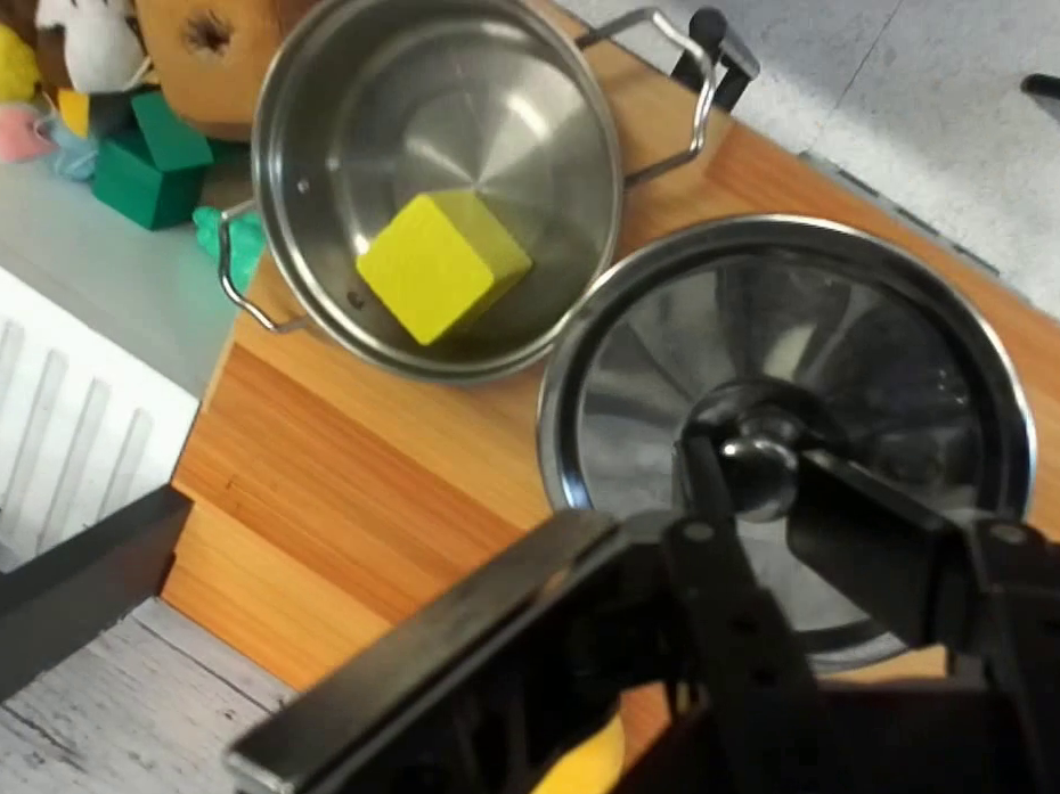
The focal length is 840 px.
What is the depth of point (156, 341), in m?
0.303
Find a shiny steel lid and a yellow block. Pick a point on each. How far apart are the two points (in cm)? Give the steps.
Shiny steel lid: pixel (768, 311), depth: about 17.3 cm
Yellow block: pixel (445, 260), depth: about 21.8 cm
Offset in the image plane: about 8.0 cm
Depth offset = 21.8 - 17.3 = 4.5 cm
Distance = sqrt(offset in the image plane^2 + depth offset^2) = sqrt(8.0^2 + 4.5^2) = 9.2 cm
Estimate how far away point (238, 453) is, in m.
0.288
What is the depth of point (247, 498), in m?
0.293
